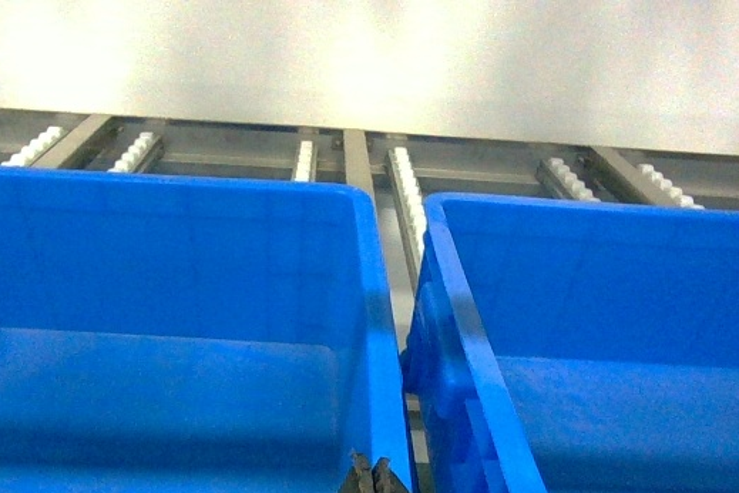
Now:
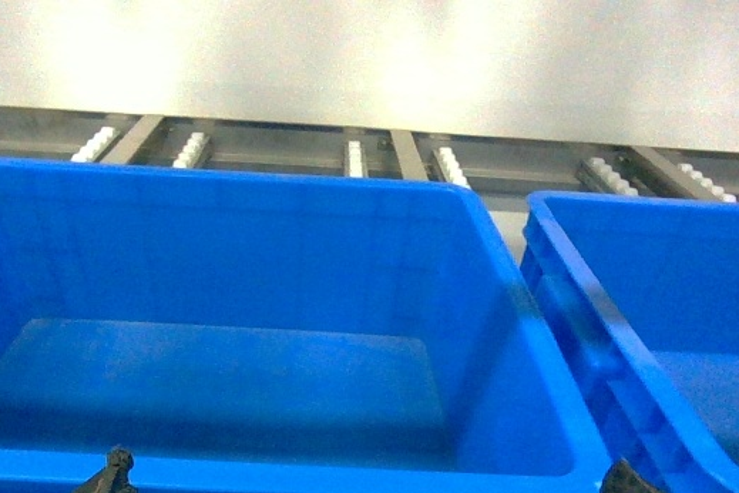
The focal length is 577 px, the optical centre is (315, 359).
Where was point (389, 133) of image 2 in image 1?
[342, 132]
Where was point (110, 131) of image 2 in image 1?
[56, 131]
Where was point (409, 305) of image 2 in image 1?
[313, 313]
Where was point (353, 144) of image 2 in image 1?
[306, 144]
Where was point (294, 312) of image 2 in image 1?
[195, 320]
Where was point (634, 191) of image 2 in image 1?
[587, 192]
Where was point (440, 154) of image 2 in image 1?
[394, 154]
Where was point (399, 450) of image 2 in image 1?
[284, 467]
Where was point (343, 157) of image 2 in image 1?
[295, 157]
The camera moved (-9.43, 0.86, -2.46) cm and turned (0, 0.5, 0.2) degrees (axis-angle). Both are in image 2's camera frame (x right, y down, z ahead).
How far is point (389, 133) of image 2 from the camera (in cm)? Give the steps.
Match in image 1: (342, 132)
Lens distortion: small
Corrected for the turn = (342, 132) rotated by (0, -0.5, -0.2) degrees = (336, 132)
Disparity in x = 336 - 389 = -53 px
Pixels from centre = 336 - 315 = 21 px
Depth = (focal length × move right - pixels from centre × move ahead) / disparity = (577 × (-9.43) - 21 × (-2.46)) / (-53) = (-5441.11 - (-51.66)) / (-53) = -5389.45 / (-53) = 101.7 cm
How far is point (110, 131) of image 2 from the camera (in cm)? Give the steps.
Match in image 1: (56, 131)
Lens distortion: small
Corrected for the turn = (56, 131) rotated by (0, -0.5, -0.2) degrees = (49, 131)
Disparity in x = 49 - 110 = -61 px
Pixels from centre = 49 - 315 = -266 px
Depth = (focal length × move right - pixels from centre × move ahead) / disparity = (577 × (-9.43) - (-266) × (-2.46)) / (-61) = (-5441.11 - 654.36) / (-61) = -6095.47 / (-61) = 99.9 cm
